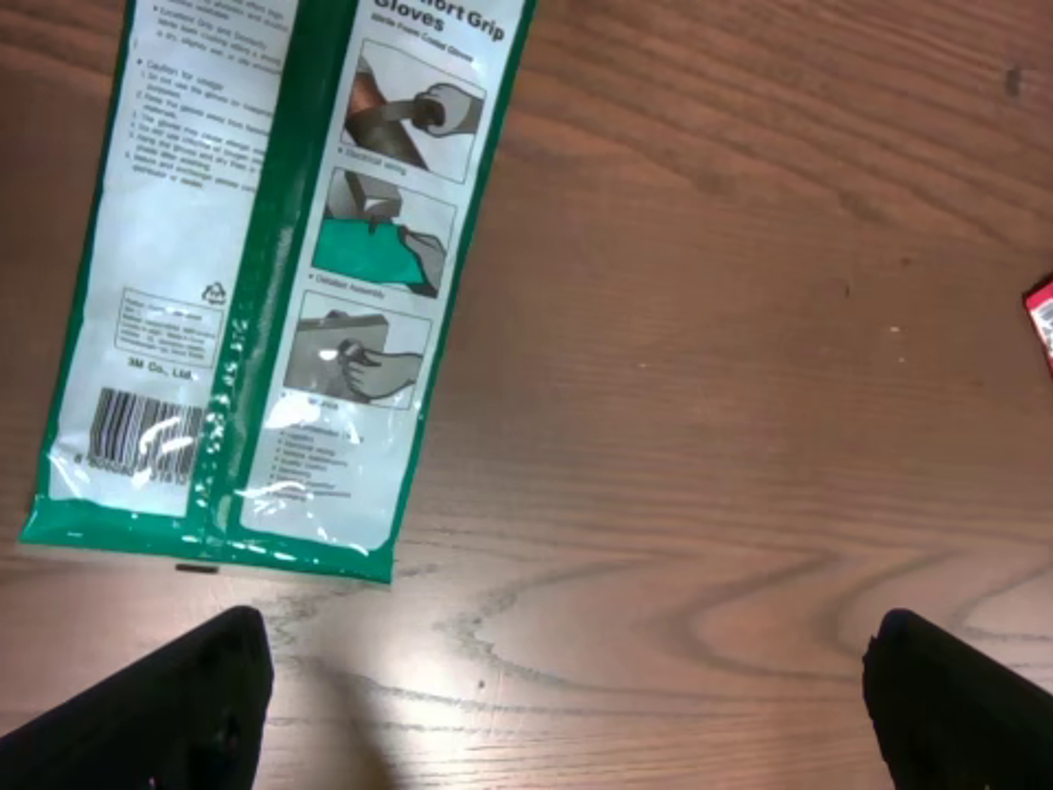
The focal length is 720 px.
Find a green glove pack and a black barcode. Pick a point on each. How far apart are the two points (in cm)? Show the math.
Green glove pack: pixel (306, 110), depth ≈ 25.9 cm
Black barcode: pixel (145, 429), depth ≈ 26.5 cm
Difference across the image ≈ 13.2 cm
Depth difference = 26.5 − 25.9 = 0.6 cm
Total distance = √(difference across the image² + depth difference²) = √(13.2² + 0.6²) = 13.2 cm
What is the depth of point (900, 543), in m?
0.408
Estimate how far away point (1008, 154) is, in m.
0.375
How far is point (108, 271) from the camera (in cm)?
25.4
